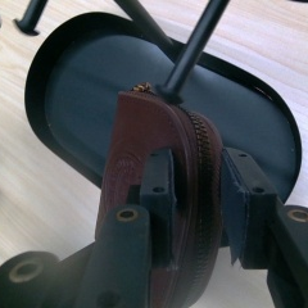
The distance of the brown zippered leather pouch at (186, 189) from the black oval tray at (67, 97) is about 263 millimetres.
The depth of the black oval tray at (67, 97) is 329 millimetres.
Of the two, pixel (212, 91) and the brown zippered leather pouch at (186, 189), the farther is pixel (212, 91).
